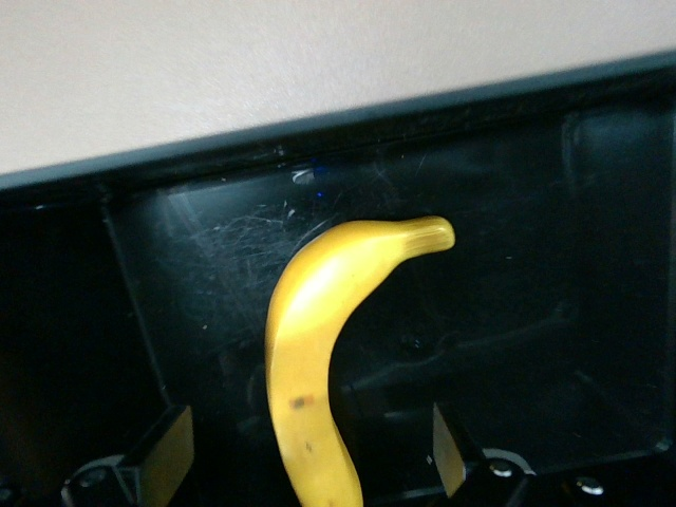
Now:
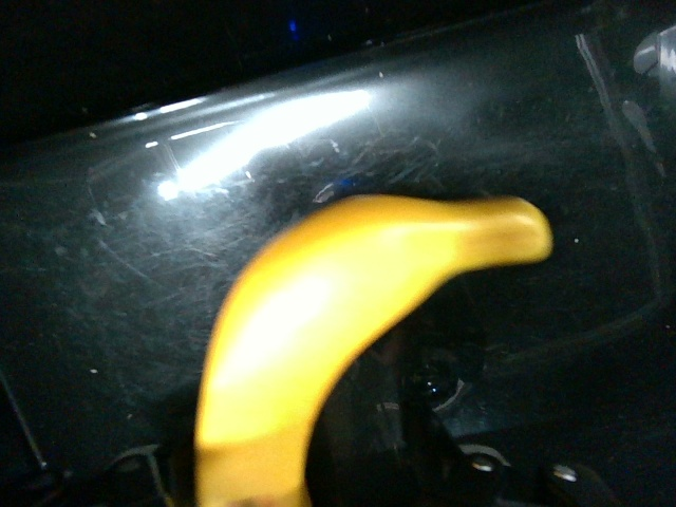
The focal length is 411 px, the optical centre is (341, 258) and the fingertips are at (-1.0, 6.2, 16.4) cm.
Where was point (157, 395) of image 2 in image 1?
[245, 344]
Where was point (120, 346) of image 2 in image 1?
[224, 312]
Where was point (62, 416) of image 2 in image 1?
[179, 358]
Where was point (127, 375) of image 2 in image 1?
[226, 331]
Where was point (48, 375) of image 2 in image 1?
[173, 329]
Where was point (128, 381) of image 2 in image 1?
[227, 335]
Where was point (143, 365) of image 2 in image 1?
[238, 325]
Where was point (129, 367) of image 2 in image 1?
[228, 325]
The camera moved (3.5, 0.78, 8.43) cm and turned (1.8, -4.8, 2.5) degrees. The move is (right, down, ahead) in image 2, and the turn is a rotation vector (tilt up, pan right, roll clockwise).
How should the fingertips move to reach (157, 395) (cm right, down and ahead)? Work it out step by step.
Same point in image 1: (245, 344)
Lens distortion: small
With the camera's turn undone = (245, 344) rotated by (-1.8, 4.8, -2.5) degrees = (284, 359)
Disparity in x = 284 - 157 = 127 px
Pixels from centre = 284 - 341 = -57 px
Depth = (focal length * move right - pixels from centre * move ahead) / disparity = (411 * 3.5 - (-57) * 8.43) / 127 = (1438.5 - (-480.51)) / 127 = 1919.01 / 127 = 15.1 cm
Right of the camera = (x - centre x) * depth / focal length = (157 - 341) * 15.1 / 411 = -6.8 cm
Down from the camera = (y - centre y) * depth / focal length = (395 - 258) * 15.1 / 411 = 5.0 cm
From the fingertips = (right, down, depth) - fingertips = (-6.8, 5.0, 15.1) - (-1.0, 6.2, 16.4) = (-5.8, -1.2, -1.3) cm
If I closed now, would that point be between the fingertips? no
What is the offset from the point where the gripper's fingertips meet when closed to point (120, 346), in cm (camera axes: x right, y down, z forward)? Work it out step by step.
Same point in image 1: (224, 312)
Lens distortion: small
With the camera's turn undone = (224, 312) rotated by (-1.8, 4.8, -2.5) degrees = (263, 328)
Disparity in x = 263 - 120 = 143 px
Pixels from centre = 263 - 341 = -78 px
Depth = (focal length * move right - pixels from centre * move ahead) / disparity = (411 * 3.5 - (-78) * 8.43) / 143 = (1438.5 - (-657.54)) / 143 = 2096.04 / 143 = 14.7 cm
Right of the camera = (x - centre x) * depth / focal length = (120 - 341) * 14.7 / 411 = -7.9 cm
Down from the camera = (y - centre y) * depth / focal length = (346 - 258) * 14.7 / 411 = 3.1 cm
From the fingertips = (right, down, depth) - fingertips = (-7.9, 3.1, 14.7) - (-1.0, 6.2, 16.4) = (-6.9, -3.1, -1.7) cm
If I closed now, would that point be between the fingertips? no
